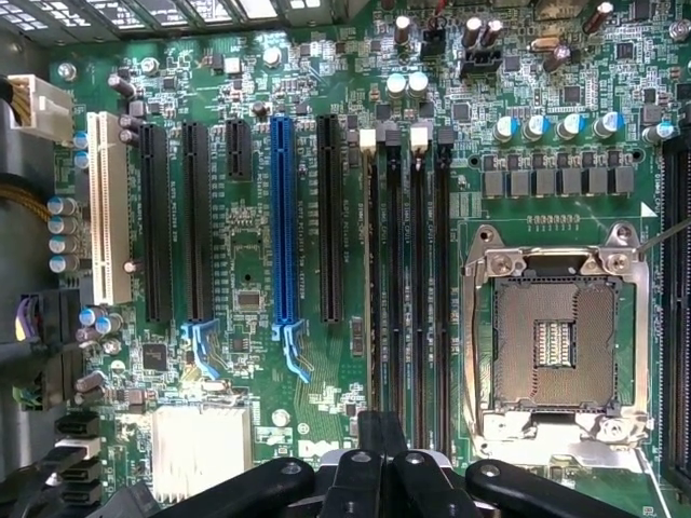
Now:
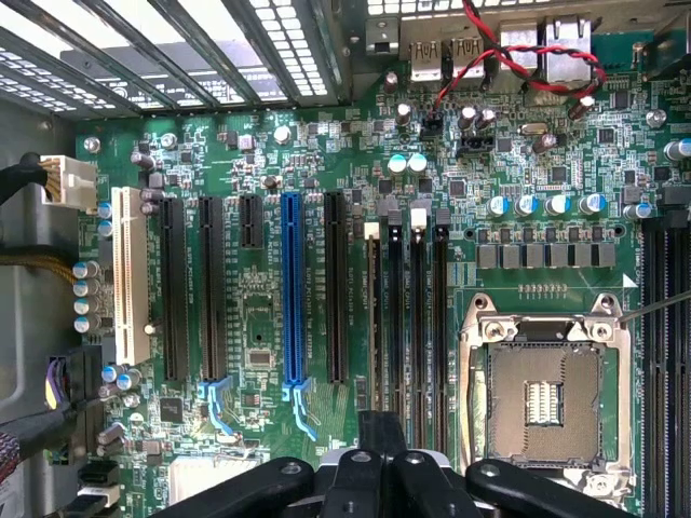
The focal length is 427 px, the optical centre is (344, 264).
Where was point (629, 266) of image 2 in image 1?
[648, 193]
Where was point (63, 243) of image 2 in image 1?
[37, 178]
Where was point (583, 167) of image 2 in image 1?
[599, 86]
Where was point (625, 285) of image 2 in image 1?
[643, 214]
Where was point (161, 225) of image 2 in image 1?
[142, 154]
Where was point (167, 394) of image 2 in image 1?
[151, 340]
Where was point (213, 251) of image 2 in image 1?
[197, 183]
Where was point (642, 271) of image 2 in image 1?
[663, 199]
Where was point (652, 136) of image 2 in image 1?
[675, 50]
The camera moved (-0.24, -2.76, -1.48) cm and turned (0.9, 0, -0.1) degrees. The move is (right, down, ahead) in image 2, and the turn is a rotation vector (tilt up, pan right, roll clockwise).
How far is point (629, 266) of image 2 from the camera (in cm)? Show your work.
In image 1: (648, 193)
Lens distortion: small
Corrected for the turn = (648, 193) rotated by (-0.9, 0, 0.1) degrees = (647, 200)
Parallax in y = 200 − 266 = -66 px
Pixels from centre = 200 − 264 = -64 px
Depth = (focal length × move down − pixels from centre × move ahead) / parallax = (427 × (-2.76) − (-64) × (-1.48)) / (-66) = (-1178.52 − 94.72) / (-66) = -1273.24 / (-66) = 19.3 cm
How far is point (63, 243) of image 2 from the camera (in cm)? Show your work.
In image 1: (37, 178)
Lens distortion: small
Corrected for the turn = (37, 178) rotated by (-0.9, 0, 0.1) degrees = (38, 184)
Parallax in y = 184 − 243 = -59 px
Pixels from centre = 184 − 264 = -80 px
Depth = (focal length × move down − pixels from centre × move ahead) / parallax = (427 × (-2.76) − (-80) × (-1.48)) / (-59) = (-1178.52 − 118.4) / (-59) = -1296.92 / (-59) = 22.0 cm
